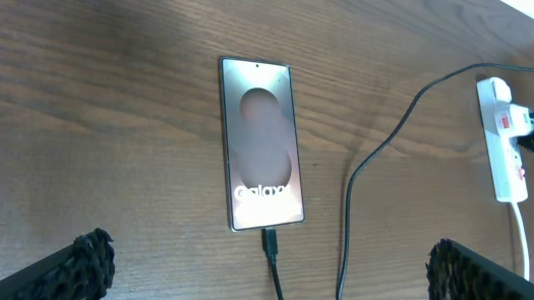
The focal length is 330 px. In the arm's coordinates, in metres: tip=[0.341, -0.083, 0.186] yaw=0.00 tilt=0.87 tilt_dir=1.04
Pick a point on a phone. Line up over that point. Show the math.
Phone: pixel (260, 139)
Spot straight below the gripper: (141, 240)
Offset right in the picture ≈ 0.100 m
Offset up in the picture ≈ 0.095 m
Picture right, in the arm's axes = (cos(yaw), sin(yaw)) = (cos(0.00), sin(0.00)) = (1.000, 0.000)
Picture up, in the arm's axes = (-sin(yaw), cos(yaw)) = (0.000, 1.000)
Move = offset right · picture right + offset up · picture up = 0.100 · (1.000, 0.000) + 0.095 · (0.000, 1.000) = (0.100, 0.095) m
Goal = tip + move = (0.341, -0.083) + (0.100, 0.095) = (0.441, 0.012) m
Distance to move = √(0.100² + 0.095²) = 0.138 m
Lined up before the move (within 0.02 m)? 0.138 ≥ 0.02, so no
